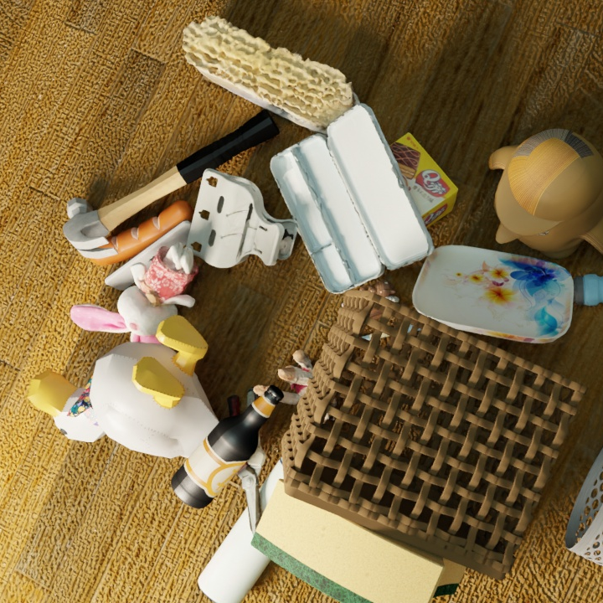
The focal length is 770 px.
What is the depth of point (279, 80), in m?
1.041
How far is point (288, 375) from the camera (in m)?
0.974
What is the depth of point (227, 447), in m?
0.944
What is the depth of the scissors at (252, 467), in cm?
100.3
